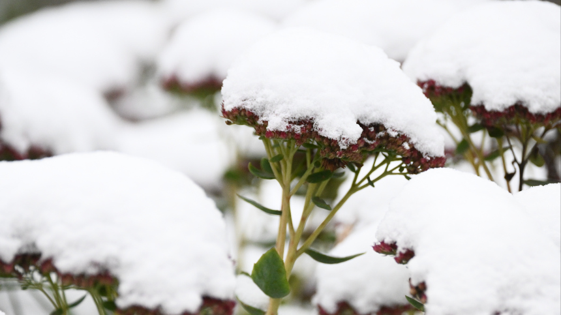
What's the real length of the red flower cluster @ 333,148, longest dimension? [centimeters]

11.7 cm

how far away is the clump of snow on flower @ 329,89 from the camera in this shot
[centimeters]

32.7 cm

